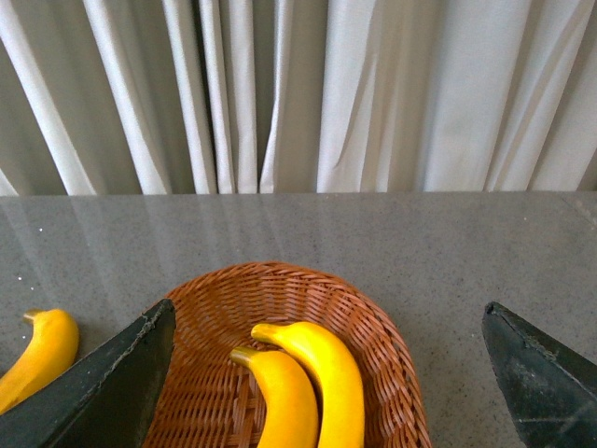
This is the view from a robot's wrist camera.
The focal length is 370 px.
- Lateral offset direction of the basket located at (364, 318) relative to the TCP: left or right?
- Right.
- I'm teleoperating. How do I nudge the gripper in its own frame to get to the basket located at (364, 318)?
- Right 0.049 metres, down 0.163 metres and forward 0.168 metres.
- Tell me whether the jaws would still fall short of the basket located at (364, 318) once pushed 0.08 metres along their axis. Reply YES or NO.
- YES.
